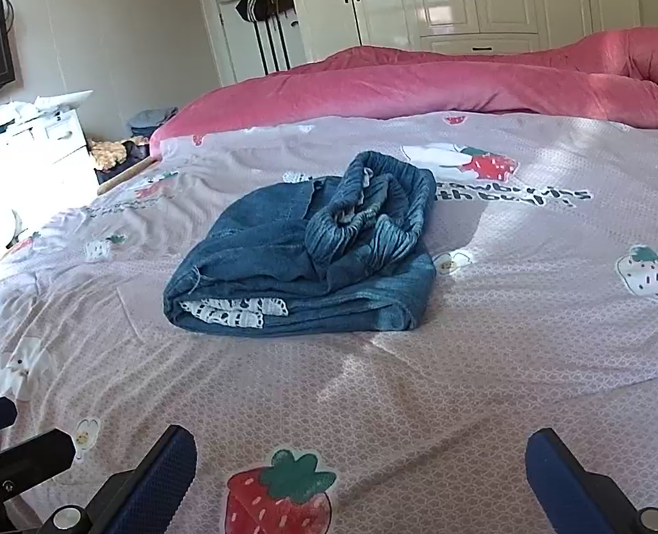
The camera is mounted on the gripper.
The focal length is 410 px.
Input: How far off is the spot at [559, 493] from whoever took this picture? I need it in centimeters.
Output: 7.5
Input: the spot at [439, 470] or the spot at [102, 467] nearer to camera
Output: spot at [439, 470]
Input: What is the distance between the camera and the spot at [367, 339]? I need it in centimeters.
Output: 23.7
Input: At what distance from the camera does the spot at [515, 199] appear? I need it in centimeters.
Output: 37.8
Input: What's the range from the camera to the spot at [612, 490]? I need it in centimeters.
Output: 6.3
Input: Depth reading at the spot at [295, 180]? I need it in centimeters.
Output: 54.8
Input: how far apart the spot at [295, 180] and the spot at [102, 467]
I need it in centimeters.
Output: 43.0
